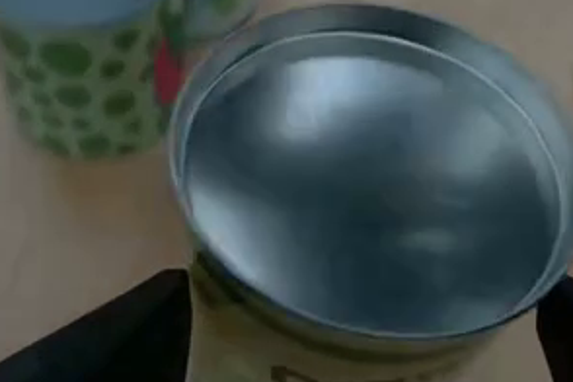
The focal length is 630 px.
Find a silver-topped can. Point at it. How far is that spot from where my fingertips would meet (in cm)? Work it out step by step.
Where the fingertips would meet: pixel (380, 309), depth ≈ 11.0 cm
Silver-topped can: pixel (381, 160), depth ≈ 10.2 cm
Ahead = object depth − fingertip depth = 10.2 − 11.0 = -0.8 cm
Right of the fingertips ≈ -0.1 cm
Down from the fingertips ≈ -2.5 cm
Total distance = √(ahead² + right² + down²) = √((-0.8)² + (-0.1)² + (-2.5)²) = 2.6 cm
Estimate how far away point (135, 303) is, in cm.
9.0
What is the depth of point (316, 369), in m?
0.10
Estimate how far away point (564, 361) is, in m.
0.10
